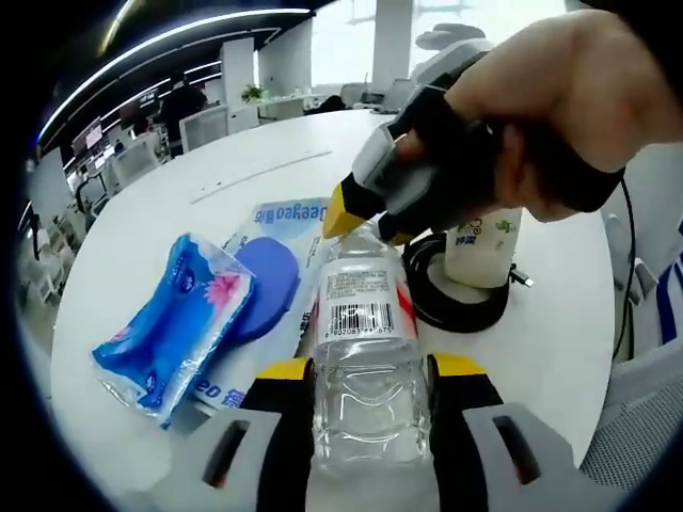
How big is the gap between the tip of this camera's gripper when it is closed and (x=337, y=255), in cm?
5.6

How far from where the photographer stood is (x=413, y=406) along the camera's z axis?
3.26 inches

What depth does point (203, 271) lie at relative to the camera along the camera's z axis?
145mm

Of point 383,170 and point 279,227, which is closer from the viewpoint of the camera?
point 383,170

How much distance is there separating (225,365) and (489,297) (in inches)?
8.07

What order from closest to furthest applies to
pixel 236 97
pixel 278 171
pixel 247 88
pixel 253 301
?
pixel 253 301 < pixel 278 171 < pixel 247 88 < pixel 236 97

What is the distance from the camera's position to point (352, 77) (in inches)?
103.05

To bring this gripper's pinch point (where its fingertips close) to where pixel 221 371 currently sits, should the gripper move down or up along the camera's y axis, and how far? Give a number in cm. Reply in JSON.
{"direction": "down", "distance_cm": 2.2}

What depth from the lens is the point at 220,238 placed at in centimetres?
22.6

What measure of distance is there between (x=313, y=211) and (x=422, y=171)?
14.0 cm

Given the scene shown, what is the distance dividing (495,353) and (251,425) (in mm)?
162

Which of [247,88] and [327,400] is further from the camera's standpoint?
[247,88]

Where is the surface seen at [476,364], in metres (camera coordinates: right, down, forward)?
(0.051, 0.045, 0.085)

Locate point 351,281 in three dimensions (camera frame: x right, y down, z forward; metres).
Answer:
(-0.006, 0.009, 0.116)

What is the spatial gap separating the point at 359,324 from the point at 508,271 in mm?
135

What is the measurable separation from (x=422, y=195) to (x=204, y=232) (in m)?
0.27

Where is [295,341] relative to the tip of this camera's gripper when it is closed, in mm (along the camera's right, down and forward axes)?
(-42, 1, 13)

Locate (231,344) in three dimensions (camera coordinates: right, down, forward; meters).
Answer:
(-0.093, 0.057, 0.131)

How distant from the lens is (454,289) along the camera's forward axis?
17.5cm

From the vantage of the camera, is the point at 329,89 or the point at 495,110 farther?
the point at 329,89

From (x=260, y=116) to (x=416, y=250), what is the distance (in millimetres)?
5503

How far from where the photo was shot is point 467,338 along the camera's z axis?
0.490 ft

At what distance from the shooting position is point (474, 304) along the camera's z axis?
0.517ft

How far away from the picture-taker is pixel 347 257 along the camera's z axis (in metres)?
0.13

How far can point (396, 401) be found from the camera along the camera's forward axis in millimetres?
84

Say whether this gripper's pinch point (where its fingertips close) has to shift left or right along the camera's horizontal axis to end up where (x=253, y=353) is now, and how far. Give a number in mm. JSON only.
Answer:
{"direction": "left", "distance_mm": 73}

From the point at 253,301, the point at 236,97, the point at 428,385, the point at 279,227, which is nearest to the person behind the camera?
the point at 428,385
